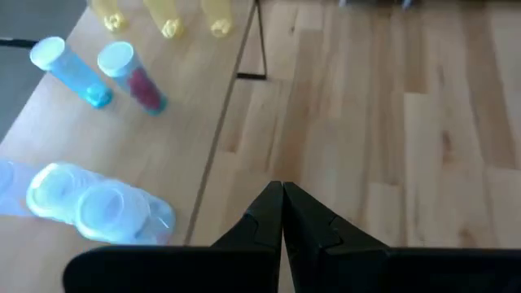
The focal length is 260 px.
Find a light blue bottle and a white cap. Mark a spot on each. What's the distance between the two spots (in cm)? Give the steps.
Light blue bottle: at (53, 56), depth ≈ 18.9 cm
White cap: at (118, 60), depth ≈ 18.4 cm
Difference in the image plane ≈ 5.0 cm
Depth difference = 18.9 - 18.4 = 0.5 cm
Total distance = √(difference in the image plane² + depth difference²) = √(5.0² + 0.5²) = 5.0 cm
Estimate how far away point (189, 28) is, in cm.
26.8
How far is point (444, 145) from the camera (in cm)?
34.2
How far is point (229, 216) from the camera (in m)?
0.334
